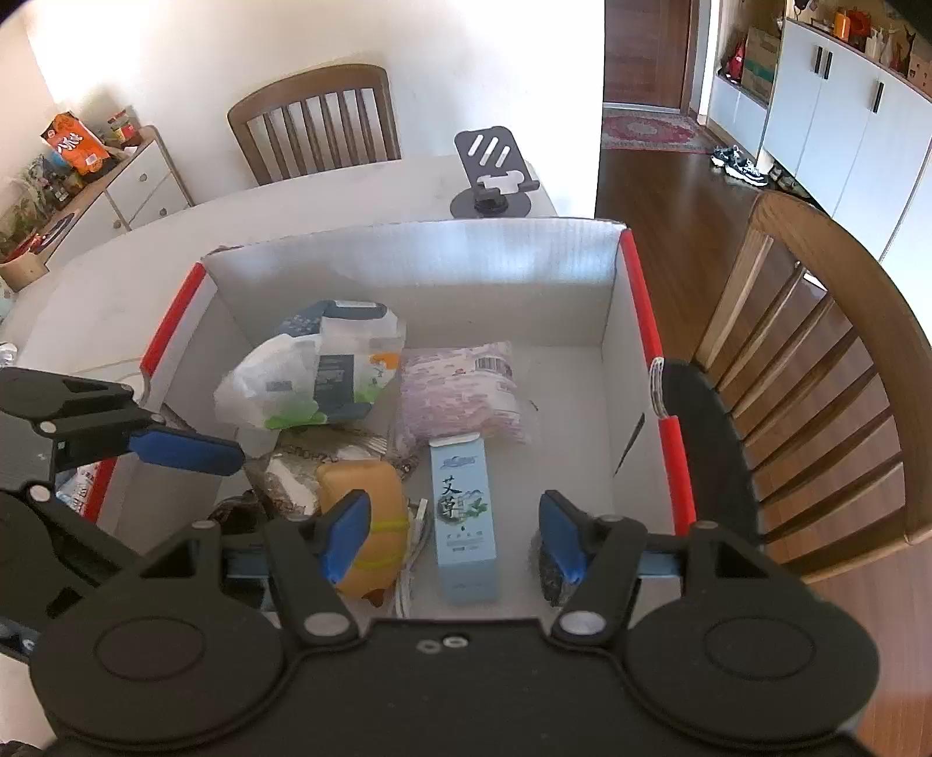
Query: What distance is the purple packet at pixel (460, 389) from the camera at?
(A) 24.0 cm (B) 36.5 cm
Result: (A) 24.0 cm
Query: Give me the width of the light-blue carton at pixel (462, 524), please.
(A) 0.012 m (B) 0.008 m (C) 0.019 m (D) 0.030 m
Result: (D) 0.030 m
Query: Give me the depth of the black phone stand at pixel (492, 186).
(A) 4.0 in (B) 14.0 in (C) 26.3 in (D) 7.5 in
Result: (B) 14.0 in
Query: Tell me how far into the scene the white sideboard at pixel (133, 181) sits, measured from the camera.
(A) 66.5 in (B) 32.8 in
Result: (B) 32.8 in
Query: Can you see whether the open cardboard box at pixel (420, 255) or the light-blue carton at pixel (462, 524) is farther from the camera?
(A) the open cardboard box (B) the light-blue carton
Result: (A) the open cardboard box
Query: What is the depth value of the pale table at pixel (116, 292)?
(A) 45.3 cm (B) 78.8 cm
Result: (A) 45.3 cm
